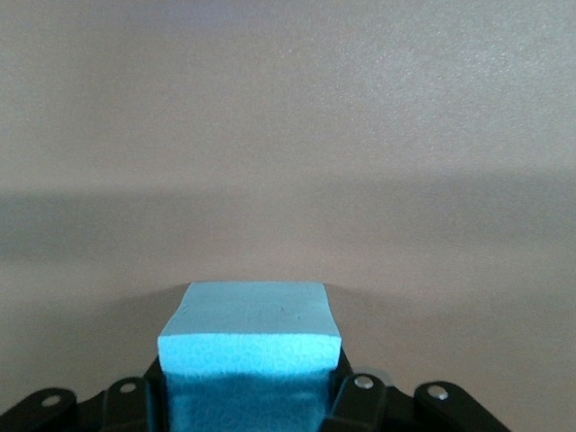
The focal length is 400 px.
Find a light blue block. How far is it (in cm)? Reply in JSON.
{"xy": [248, 351], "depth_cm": 12.2}
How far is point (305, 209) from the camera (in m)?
0.175
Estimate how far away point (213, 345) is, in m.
0.121
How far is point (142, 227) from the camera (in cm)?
17.6
